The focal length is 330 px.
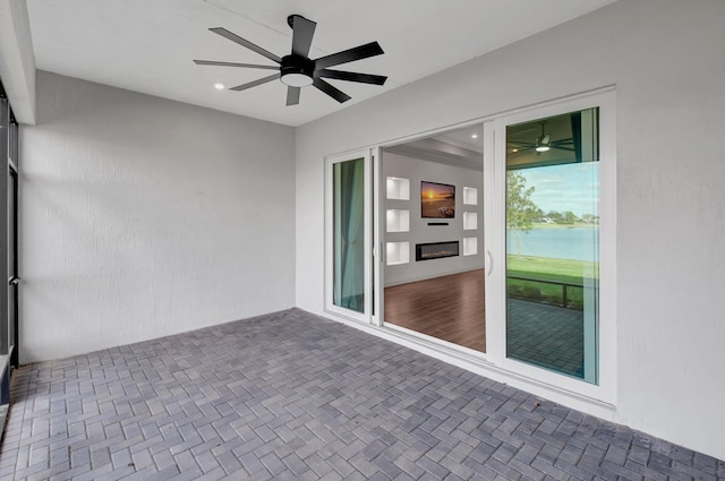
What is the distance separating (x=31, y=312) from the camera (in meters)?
3.50

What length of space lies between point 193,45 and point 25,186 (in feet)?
7.64

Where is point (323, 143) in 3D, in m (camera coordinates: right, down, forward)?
(-0.60, -1.49, 5.10)

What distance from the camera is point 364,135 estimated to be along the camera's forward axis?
14.6 ft

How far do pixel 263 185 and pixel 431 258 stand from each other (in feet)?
15.4

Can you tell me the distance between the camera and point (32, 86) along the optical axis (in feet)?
10.0

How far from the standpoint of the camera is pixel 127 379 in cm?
317

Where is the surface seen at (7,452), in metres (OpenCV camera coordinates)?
(-2.30, 1.37, 2.16)

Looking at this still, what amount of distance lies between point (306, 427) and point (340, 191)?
3.31 meters

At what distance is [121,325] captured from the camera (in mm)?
4039

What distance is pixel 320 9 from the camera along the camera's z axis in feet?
8.24

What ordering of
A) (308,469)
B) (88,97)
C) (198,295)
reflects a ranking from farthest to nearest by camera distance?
(198,295), (88,97), (308,469)

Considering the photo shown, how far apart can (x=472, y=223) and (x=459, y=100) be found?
6.69m

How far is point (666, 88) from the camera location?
2.22 m

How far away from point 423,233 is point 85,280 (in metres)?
6.34

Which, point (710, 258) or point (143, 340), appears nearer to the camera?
point (710, 258)

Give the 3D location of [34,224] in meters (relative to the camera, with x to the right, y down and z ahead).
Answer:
(-3.44, -0.17, 3.50)

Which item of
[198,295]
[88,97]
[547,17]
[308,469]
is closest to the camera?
[308,469]

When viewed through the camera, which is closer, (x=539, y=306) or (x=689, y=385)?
(x=689, y=385)

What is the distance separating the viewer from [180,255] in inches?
176

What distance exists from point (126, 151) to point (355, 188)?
286 cm

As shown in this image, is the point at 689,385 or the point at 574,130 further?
the point at 574,130

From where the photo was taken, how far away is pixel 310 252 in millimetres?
5383
